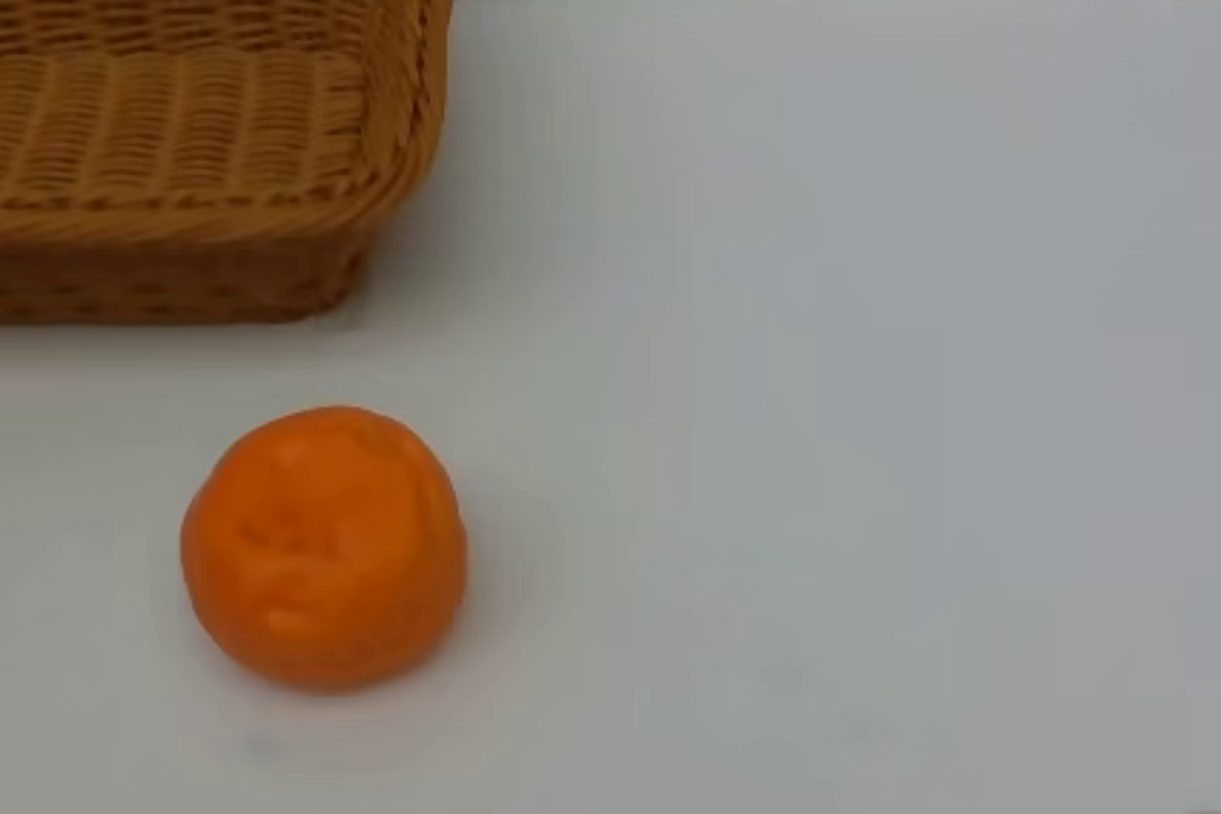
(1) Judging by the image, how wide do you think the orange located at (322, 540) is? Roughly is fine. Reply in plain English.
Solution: Maybe 7 cm.
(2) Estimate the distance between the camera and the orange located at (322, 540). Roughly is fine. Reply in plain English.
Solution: 42 cm from the camera.
